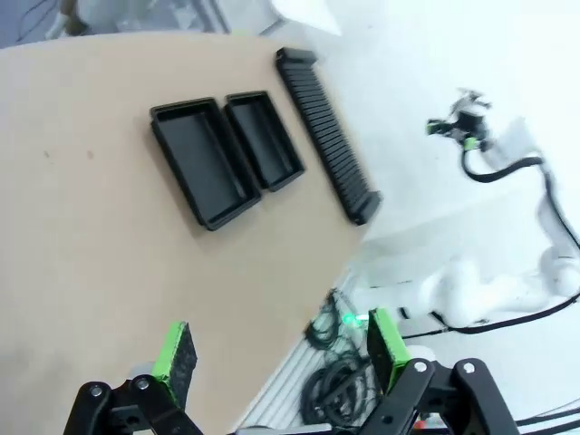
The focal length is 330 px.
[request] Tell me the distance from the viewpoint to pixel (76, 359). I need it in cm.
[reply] 26.7 cm
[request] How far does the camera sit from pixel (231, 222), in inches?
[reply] 19.9 in
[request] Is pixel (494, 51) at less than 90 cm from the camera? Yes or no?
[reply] No
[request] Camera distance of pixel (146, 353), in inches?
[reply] 13.2 in
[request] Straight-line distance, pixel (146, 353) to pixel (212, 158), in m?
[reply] 0.309 m
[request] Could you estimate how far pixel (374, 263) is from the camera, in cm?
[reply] 215.1 cm
